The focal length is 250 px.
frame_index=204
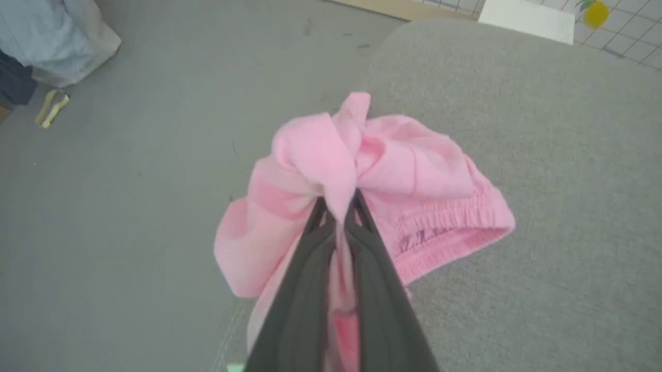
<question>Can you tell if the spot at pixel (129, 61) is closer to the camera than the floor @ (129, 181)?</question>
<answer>No.</answer>
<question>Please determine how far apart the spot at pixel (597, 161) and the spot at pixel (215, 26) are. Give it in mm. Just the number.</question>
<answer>1003</answer>
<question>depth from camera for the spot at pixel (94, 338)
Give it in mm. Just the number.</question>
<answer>534</answer>
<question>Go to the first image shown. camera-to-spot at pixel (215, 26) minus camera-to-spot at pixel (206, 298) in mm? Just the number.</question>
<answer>304</answer>
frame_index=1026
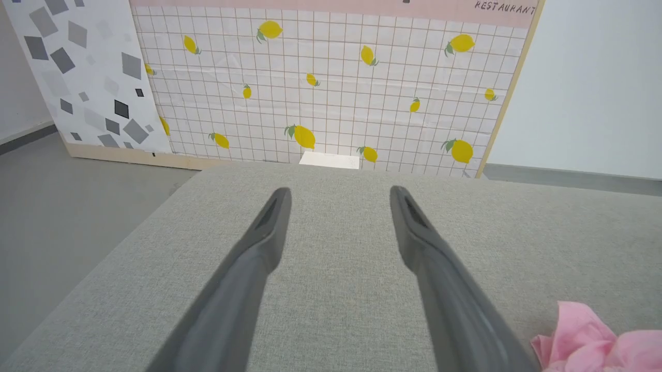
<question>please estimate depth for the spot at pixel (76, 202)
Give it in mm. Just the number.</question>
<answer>870</answer>
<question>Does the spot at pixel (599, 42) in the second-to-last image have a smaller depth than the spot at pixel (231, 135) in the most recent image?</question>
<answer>Yes.</answer>
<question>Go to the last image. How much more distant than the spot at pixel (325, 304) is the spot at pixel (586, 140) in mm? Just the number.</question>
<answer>732</answer>
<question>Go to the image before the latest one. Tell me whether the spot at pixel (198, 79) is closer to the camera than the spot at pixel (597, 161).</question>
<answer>No.</answer>
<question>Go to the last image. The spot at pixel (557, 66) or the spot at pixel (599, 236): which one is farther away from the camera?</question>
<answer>spot at pixel (557, 66)</answer>
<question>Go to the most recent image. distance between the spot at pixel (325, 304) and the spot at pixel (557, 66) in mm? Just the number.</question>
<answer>1120</answer>
